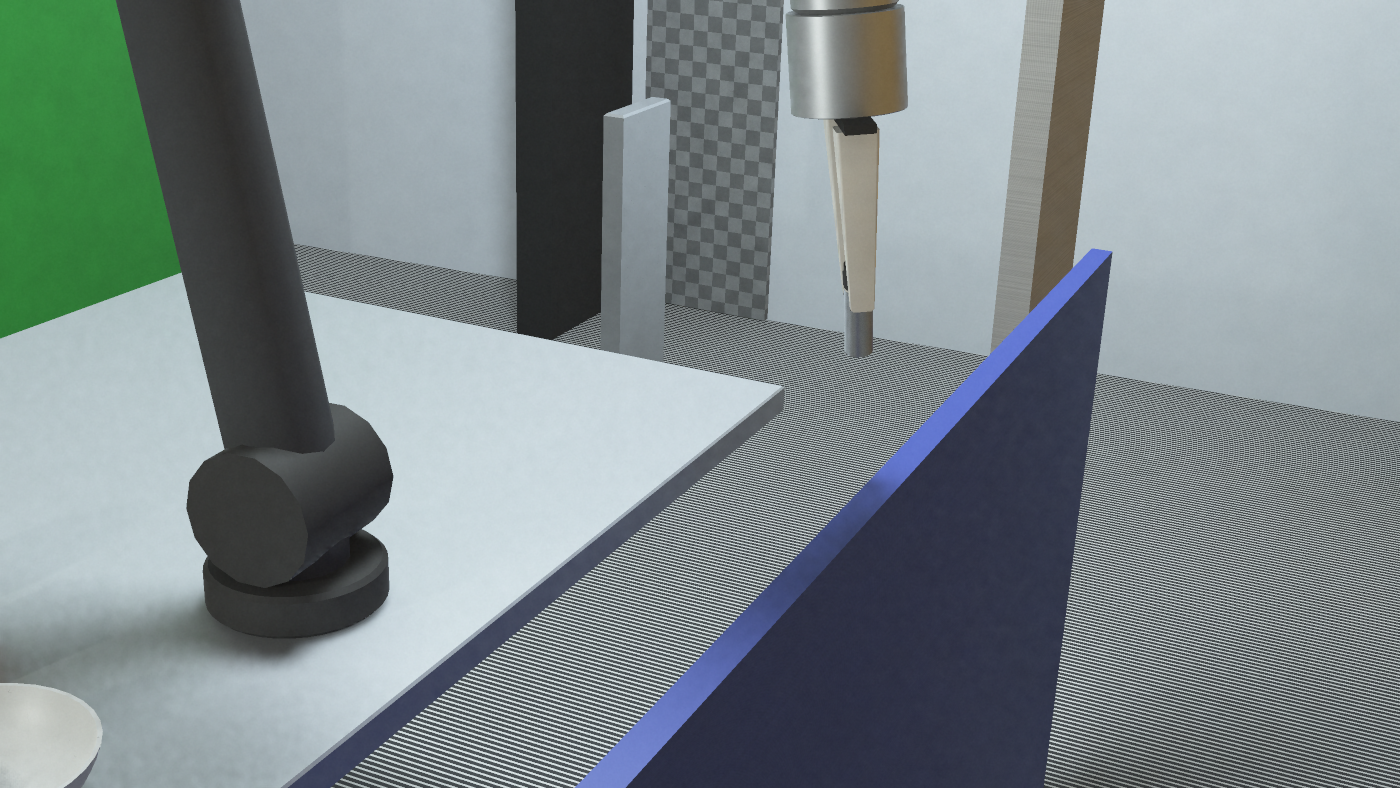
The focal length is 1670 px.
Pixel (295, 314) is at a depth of 4.0ft.
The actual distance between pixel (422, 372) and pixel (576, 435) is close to 0.8ft.
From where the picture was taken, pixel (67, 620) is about 4.2ft away.
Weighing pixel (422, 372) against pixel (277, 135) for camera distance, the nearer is pixel (422, 372).
